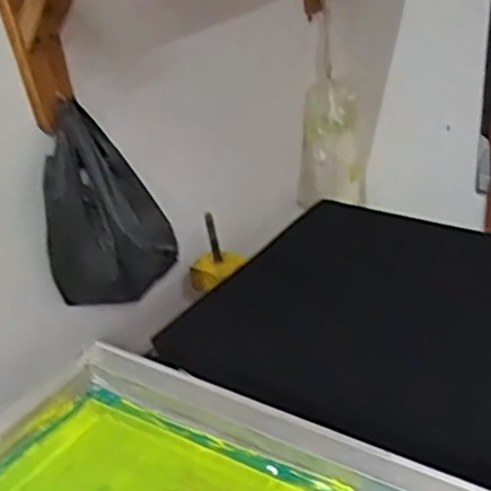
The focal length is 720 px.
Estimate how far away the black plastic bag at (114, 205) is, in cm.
87.0
